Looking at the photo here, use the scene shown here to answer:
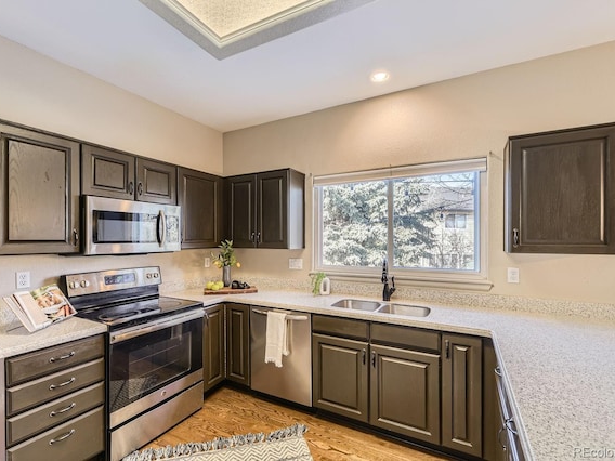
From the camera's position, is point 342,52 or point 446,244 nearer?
point 342,52

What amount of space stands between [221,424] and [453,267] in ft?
7.40

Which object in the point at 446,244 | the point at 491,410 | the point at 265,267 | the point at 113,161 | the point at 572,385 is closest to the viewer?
the point at 572,385

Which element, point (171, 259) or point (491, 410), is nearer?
point (491, 410)

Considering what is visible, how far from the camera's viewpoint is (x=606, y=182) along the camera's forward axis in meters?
1.92

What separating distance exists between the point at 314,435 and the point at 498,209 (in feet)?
7.22

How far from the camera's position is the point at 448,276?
271 cm

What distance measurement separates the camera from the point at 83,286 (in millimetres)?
2315

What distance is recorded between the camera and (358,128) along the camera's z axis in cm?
307

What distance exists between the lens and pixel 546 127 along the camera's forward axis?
2.36 m

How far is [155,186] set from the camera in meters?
2.66

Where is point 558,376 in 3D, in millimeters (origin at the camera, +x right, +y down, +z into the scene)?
(980, 571, 1293)

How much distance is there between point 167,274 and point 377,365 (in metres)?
2.11

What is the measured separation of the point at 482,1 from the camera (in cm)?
179

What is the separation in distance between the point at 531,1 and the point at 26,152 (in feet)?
9.83

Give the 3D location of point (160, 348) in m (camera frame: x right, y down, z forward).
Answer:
(-1.08, 0.87, 2.31)

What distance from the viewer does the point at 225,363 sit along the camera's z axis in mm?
2965

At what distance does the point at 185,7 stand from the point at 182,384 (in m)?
2.58

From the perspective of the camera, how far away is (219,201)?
3363 mm

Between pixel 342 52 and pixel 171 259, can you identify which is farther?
pixel 171 259

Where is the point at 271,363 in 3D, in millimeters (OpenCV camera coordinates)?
(-315, 1139, 2736)

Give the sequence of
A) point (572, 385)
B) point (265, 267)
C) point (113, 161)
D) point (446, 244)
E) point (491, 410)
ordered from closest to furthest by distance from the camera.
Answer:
point (572, 385) → point (491, 410) → point (113, 161) → point (446, 244) → point (265, 267)

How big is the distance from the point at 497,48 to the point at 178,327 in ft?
10.0
